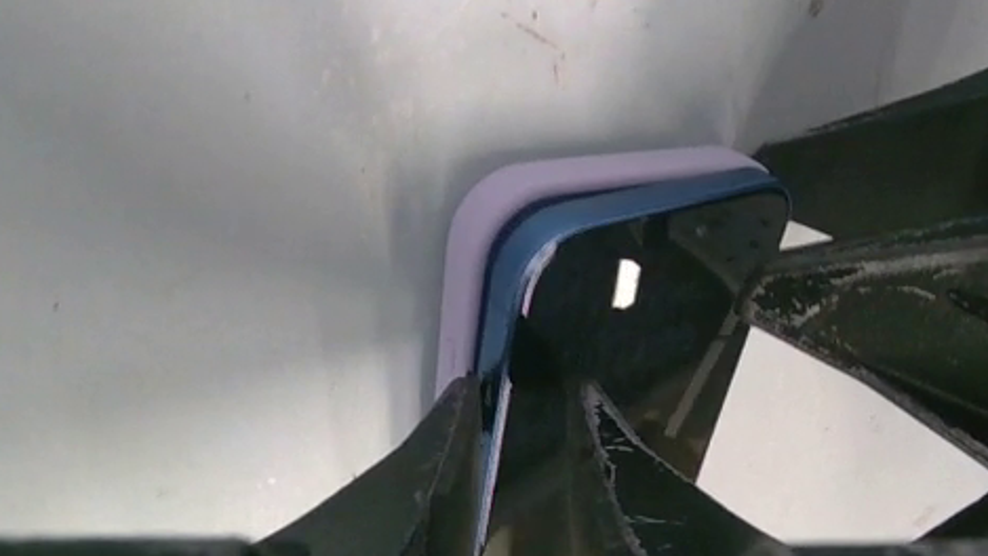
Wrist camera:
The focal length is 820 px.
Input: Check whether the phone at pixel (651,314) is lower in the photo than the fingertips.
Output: no
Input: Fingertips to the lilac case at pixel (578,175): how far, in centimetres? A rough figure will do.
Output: 4
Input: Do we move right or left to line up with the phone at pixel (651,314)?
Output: right
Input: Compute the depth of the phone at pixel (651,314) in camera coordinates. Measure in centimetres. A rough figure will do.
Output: 15
